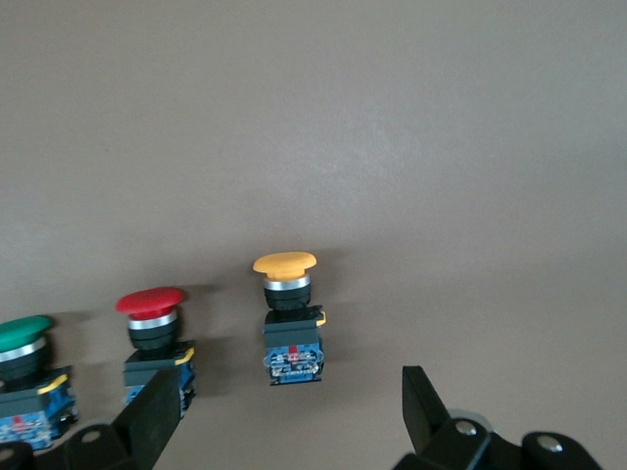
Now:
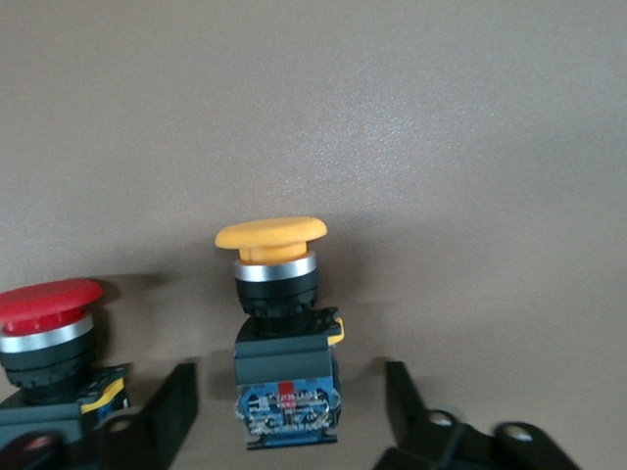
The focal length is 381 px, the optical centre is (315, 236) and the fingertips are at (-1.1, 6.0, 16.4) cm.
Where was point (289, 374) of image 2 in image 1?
[294, 342]
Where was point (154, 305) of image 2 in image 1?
[210, 303]
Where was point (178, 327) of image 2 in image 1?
[226, 316]
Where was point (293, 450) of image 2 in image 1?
[296, 386]
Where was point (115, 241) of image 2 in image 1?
[186, 264]
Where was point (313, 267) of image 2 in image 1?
[309, 282]
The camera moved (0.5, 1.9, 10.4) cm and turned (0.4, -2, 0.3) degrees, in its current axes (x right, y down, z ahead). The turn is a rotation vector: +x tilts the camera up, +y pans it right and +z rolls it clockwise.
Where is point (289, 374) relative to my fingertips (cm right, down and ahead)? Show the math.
In image 1: (294, 342)
Lens distortion: small
With the camera's turn undone = (294, 342) rotated by (-0.4, 2, -0.3) degrees = (308, 345)
Shift in y = 345 − 374 = -29 px
Pixels from centre = 345 − 236 = 109 px
Depth = (focal length × move down − pixels from centre × move ahead) ÷ shift = (381 × 1.9 − 109 × 10.4) ÷ (-29) = (723.9 − 1133.6) ÷ (-29) = -409.7 ÷ (-29) = 14.1 cm
Right of the camera = (x − centre x) × depth ÷ focal length = (289 − 315) × 14.1 ÷ 381 = -1.0 cm
Down from the camera = (y − centre y) × depth ÷ focal length = (374 − 236) × 14.1 ÷ 381 = 5.1 cm
From the fingertips = (right, down, depth) − fingertips = (-1.0, 5.1, 14.1) − (-1.1, 6.0, 16.4) = (0.1, -0.9, -2.3) cm
Is that point where the fingertips would close? maybe
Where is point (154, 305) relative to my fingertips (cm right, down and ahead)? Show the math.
In image 1: (210, 303)
Lens distortion: small
With the camera's turn undone = (210, 303) rotated by (-0.4, 2, -0.3) degrees = (224, 306)
Shift in x = 224 − 154 = 70 px
Pixels from centre = 224 − 315 = -91 px
Depth = (focal length × move right − pixels from centre × move ahead) ÷ shift = (381 × 0.5 − (-91) × 10.4) ÷ 70 = (190.5 − (-946.4)) ÷ 70 = 1136.9 ÷ 70 = 16.2 cm
Right of the camera = (x − centre x) × depth ÷ focal length = (154 − 315) × 16.2 ÷ 381 = -6.8 cm
Down from the camera = (y − centre y) × depth ÷ focal length = (305 − 236) × 16.2 ÷ 381 = 2.9 cm
From the fingertips = (right, down, depth) − fingertips = (-6.8, 2.9, 16.2) − (-1.1, 6.0, 16.4) = (-5.7, -3.1, -0.2) cm
Is that point where the fingertips would close? no
